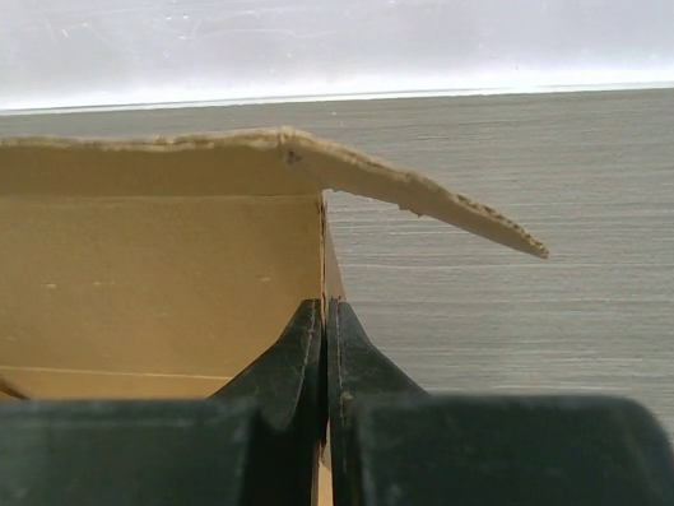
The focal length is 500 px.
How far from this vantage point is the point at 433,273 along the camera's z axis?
15.24 inches

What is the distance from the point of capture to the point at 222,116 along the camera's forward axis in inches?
20.35

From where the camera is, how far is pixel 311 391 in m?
0.086

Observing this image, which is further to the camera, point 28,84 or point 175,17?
point 28,84

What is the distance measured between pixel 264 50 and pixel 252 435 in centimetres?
51.7

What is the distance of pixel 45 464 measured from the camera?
0.032m

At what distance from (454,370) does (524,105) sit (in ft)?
0.908

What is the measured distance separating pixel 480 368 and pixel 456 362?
0.054 ft

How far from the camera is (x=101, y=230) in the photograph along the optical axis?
162 mm

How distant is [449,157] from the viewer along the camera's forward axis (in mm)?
452

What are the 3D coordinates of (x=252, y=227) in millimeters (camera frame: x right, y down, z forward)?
(-25, -8, 148)

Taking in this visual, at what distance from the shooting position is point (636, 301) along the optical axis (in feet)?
1.168

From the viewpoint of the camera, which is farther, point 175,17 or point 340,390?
point 175,17

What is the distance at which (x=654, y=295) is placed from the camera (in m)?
0.358

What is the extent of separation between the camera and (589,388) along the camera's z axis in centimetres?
32.7

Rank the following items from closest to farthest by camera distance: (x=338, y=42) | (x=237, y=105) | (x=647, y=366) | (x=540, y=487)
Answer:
(x=540, y=487) → (x=647, y=366) → (x=338, y=42) → (x=237, y=105)

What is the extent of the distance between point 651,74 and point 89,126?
1.893 ft

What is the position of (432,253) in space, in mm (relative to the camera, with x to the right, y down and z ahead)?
(76, 0, 398)

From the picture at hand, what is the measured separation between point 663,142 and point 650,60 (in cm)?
10.1

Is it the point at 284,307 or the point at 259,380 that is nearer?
the point at 259,380

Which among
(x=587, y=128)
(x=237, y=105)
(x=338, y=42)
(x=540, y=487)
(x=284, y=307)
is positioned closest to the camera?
(x=540, y=487)

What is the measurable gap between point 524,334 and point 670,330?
97mm

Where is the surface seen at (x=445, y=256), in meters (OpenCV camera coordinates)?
(0.085, 0.003, 0.394)
